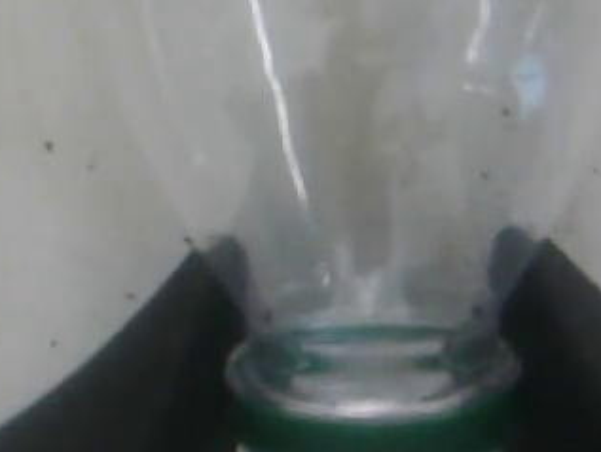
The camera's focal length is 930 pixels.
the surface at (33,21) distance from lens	13.5 centimeters.
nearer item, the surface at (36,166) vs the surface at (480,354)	The surface at (480,354).
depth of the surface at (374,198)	12.9 centimeters.
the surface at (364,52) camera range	12.8 centimeters.
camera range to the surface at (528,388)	10.3 centimeters.
